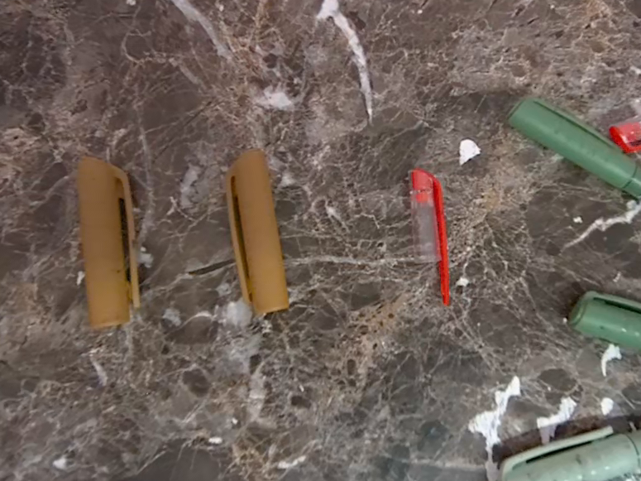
What distance is the spot at (332, 17) from the camera at?
[A] 232 mm
[B] 466 mm
Answer: A
Camera distance of the spot at (547, 268)?
[A] 227 mm
[B] 112 mm
[C] 56 mm
Answer: A
How far is it from the spot at (442, 34) over to the spot at (160, 31)?
[A] 67 mm
[B] 116 mm
Answer: B
What distance is the spot at (160, 31) from the camera at?
[A] 231 mm
[B] 109 mm
Answer: A
